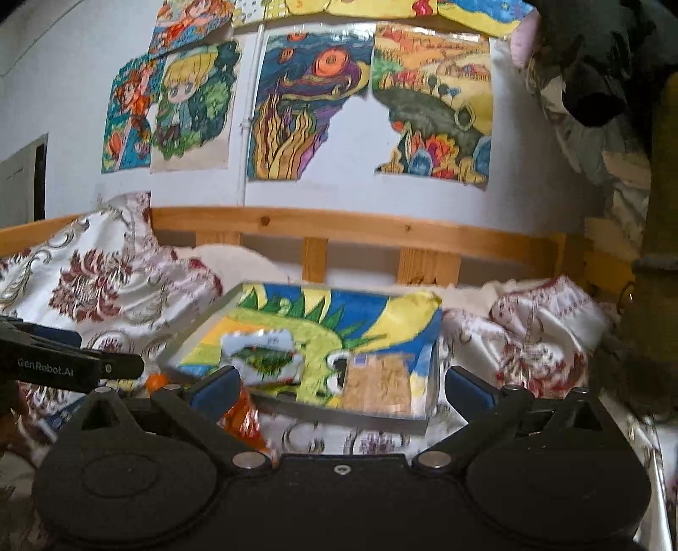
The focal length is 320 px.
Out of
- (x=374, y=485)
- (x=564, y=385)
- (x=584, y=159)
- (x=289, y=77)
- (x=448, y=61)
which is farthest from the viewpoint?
(x=289, y=77)

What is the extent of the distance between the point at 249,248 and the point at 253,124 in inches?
11.31

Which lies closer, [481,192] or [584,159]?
[584,159]

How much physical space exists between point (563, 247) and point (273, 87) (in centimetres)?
70.2

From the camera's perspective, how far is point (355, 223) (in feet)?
1.926

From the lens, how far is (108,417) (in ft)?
0.212

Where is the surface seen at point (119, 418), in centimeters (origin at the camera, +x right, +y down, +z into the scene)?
(-5.5, 3.1, 6.0)

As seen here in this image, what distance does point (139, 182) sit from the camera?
2.351ft

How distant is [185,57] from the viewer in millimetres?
600

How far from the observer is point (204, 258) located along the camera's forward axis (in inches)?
23.38

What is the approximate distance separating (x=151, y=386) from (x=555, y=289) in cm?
57.1

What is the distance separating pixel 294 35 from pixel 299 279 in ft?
1.909

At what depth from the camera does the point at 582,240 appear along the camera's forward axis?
487 millimetres

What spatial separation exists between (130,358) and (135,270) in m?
0.413

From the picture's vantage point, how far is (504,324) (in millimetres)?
402

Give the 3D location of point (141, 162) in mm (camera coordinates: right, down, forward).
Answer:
(-561, -364, 699)

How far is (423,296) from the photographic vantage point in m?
0.486

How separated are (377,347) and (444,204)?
35.1cm

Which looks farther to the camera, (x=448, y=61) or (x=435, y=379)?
(x=448, y=61)

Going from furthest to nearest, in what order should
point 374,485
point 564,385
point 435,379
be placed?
point 435,379 → point 564,385 → point 374,485

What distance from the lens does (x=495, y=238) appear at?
54.6 cm

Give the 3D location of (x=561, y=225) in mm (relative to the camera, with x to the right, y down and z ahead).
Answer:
(482, -147, 565)

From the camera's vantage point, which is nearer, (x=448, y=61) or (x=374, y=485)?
(x=374, y=485)
